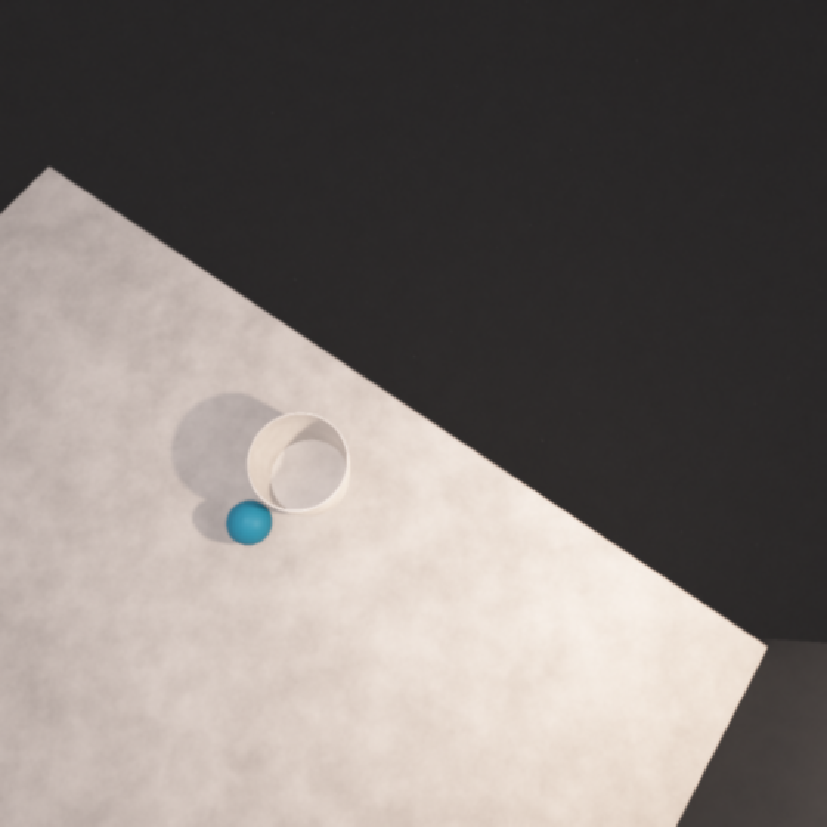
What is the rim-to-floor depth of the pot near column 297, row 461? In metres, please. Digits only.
0.092

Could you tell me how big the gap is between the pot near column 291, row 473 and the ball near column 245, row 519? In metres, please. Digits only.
0.009

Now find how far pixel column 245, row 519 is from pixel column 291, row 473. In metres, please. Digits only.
0.097

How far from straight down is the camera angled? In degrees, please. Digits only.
17

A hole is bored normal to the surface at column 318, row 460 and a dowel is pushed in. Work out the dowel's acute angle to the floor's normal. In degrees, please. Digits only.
0

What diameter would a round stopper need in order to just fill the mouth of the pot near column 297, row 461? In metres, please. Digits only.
0.117

